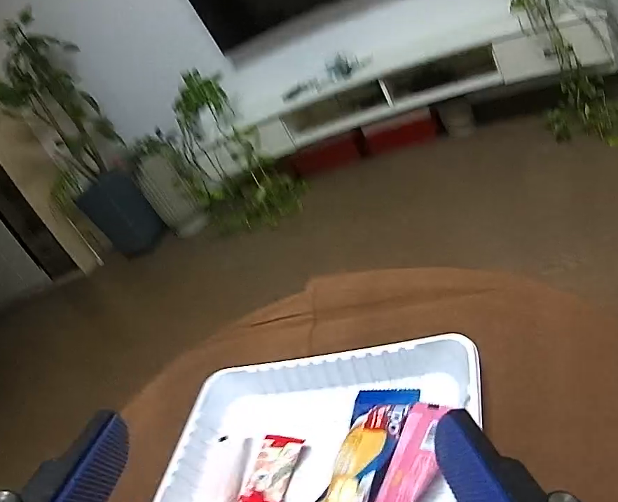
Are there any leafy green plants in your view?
Yes, there are leafy green plants in the background.
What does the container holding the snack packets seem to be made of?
It seems to be made of white plastic.
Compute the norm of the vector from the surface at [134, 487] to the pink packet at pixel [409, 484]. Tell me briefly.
About 32.4 cm, straight-line.
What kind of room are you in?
A living room
